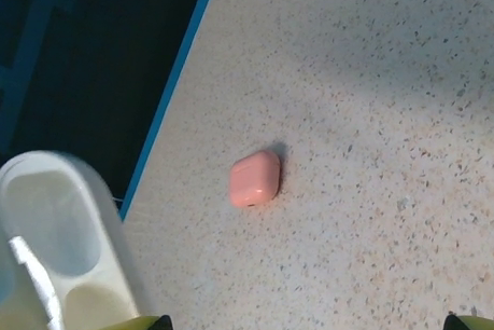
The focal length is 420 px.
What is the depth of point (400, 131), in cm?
26.4
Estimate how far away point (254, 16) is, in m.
0.46
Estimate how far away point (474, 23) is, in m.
0.24
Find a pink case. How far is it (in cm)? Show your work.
Pixel: (254, 179)
Edges: (254, 153), (254, 205)
Span in pixels = 205 - 153 = 52 px
Real span ~ 4.3 cm
Depth = focal length * real span / span in pixels = 420 * 4.3 / 52 = 34.7 cm
